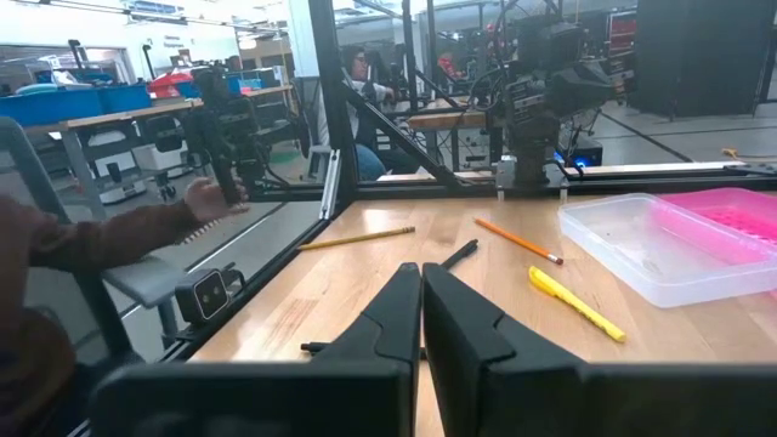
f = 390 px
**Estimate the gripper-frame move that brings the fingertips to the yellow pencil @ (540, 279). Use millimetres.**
right by 159 mm, then down by 164 mm, then forward by 287 mm

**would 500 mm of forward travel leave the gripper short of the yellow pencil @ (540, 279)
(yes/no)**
no

